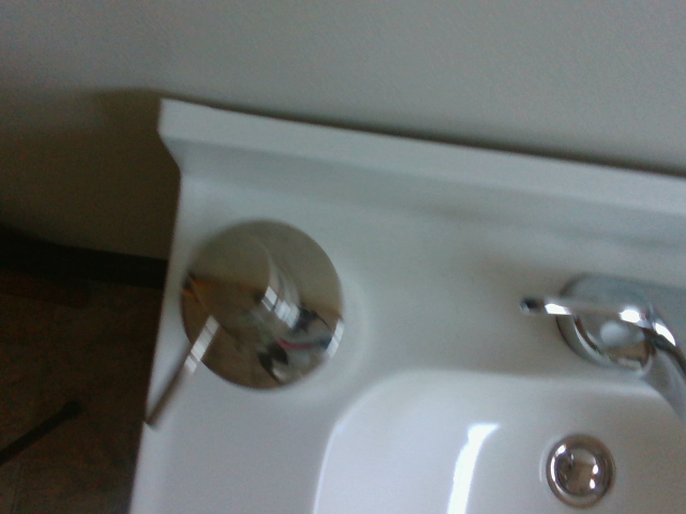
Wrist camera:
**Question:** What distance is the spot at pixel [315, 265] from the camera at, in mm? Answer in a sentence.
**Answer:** The distance between the lens and the spot at pixel [315, 265] is 255 mm.

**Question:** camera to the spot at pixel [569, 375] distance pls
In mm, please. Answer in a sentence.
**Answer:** Looking through the camera, the spot at pixel [569, 375] is about 387 mm away.

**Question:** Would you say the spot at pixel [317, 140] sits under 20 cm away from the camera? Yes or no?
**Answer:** No

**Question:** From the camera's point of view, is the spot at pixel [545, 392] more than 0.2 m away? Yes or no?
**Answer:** Yes

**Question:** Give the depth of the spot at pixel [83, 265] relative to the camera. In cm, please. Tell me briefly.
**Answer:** The spot at pixel [83, 265] sits 123.9 cm from the camera.

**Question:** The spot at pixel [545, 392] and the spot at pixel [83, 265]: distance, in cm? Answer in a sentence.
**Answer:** Taking depth into account, the spot at pixel [545, 392] and the spot at pixel [83, 265] are 104.5 cm apart.

